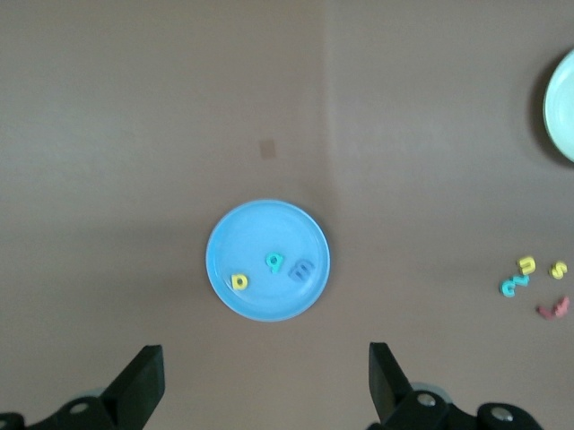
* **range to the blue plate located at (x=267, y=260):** 57 cm
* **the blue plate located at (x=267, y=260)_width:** 20 cm
